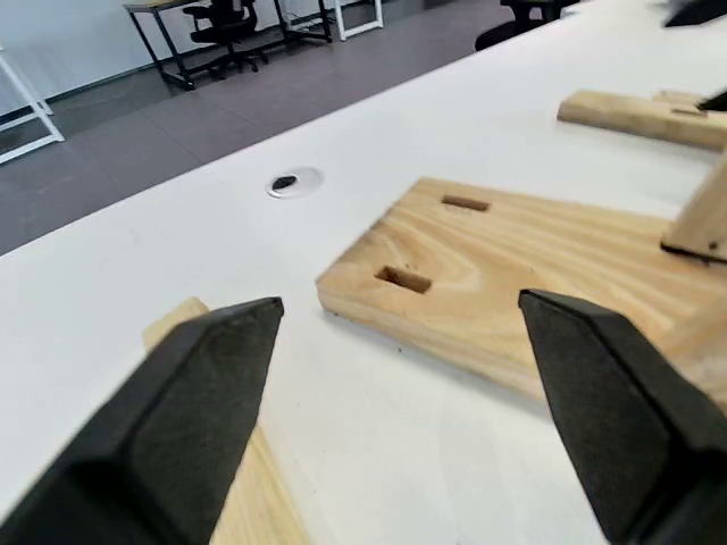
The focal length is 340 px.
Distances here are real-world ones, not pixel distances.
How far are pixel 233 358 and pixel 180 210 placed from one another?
38.1 cm

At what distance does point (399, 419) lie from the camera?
19.1 cm

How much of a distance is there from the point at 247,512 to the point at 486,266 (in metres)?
0.19

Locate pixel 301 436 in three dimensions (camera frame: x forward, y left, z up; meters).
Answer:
(0.192, 0.040, -0.082)

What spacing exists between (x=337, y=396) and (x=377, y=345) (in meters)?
0.04

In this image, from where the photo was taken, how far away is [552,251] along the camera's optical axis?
228 mm

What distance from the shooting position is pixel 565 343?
0.244 ft

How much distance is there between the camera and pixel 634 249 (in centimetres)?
21.9

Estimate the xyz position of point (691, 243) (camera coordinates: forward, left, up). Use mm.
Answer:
(206, -191, 28)

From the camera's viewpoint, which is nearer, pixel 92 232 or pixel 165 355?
pixel 165 355

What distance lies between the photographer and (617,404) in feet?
0.19

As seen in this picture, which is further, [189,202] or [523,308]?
[189,202]

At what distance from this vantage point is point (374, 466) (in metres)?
0.18

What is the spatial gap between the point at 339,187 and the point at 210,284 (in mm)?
170

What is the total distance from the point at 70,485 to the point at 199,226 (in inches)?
14.25

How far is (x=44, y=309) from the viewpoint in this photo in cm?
30.3

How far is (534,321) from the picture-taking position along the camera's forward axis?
0.09m

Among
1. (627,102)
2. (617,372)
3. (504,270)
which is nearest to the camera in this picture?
(617,372)

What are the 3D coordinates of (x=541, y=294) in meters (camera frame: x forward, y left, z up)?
(0.088, -0.043, -0.001)

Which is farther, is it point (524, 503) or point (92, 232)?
point (92, 232)

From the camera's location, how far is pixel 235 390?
0.07m

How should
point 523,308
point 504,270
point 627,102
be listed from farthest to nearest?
point 627,102, point 504,270, point 523,308

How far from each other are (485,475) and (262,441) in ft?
0.39
